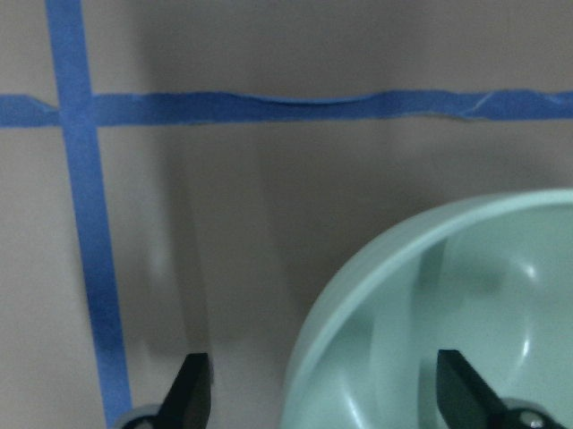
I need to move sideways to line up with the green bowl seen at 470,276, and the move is 5.3 centimeters to the right.
